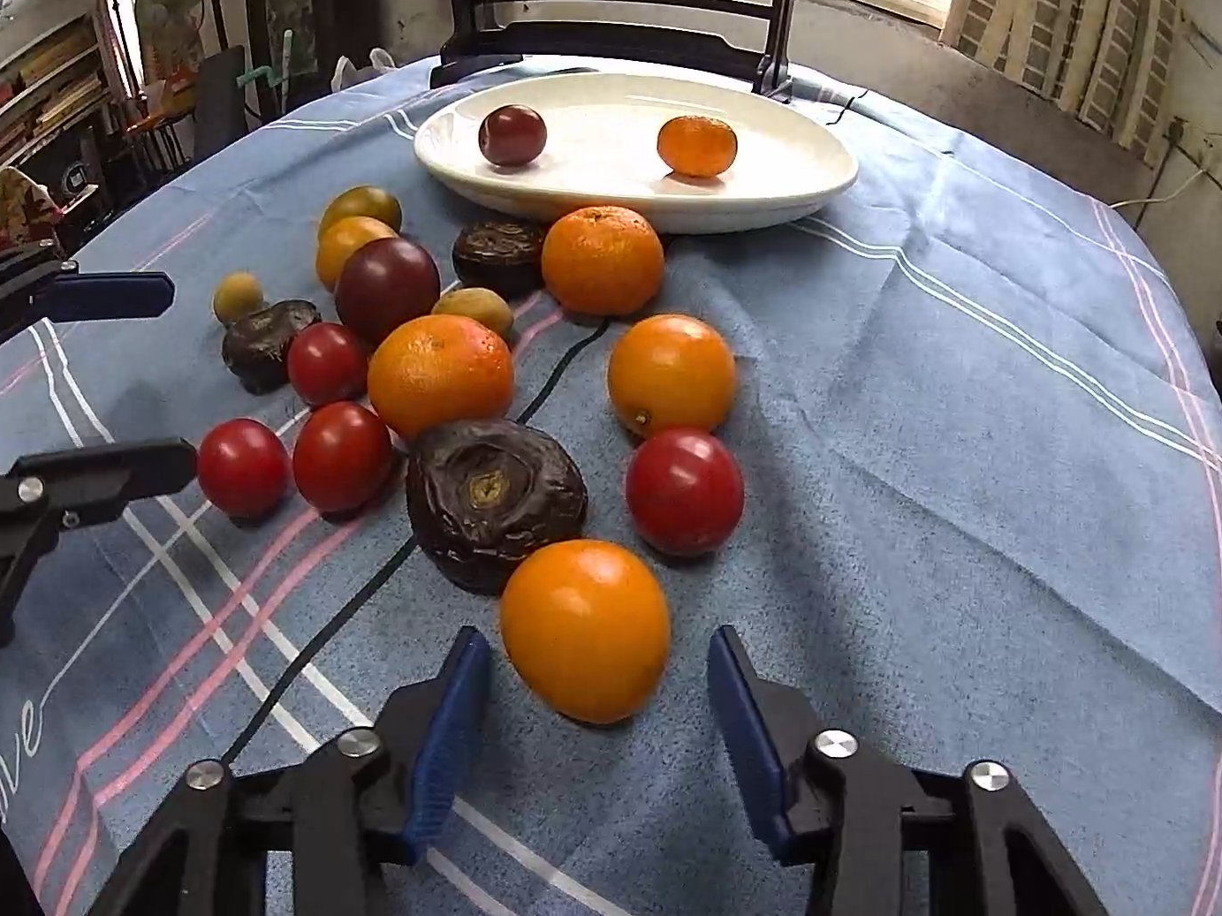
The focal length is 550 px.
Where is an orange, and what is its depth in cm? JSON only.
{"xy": [586, 630], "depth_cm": 10.1}
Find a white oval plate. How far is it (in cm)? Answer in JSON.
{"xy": [809, 166], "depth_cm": 26.6}
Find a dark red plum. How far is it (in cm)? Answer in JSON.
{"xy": [513, 135], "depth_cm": 24.6}
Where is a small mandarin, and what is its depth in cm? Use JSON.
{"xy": [696, 146], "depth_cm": 23.6}
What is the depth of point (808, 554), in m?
0.128
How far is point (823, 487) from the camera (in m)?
0.134
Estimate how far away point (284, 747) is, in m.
0.105
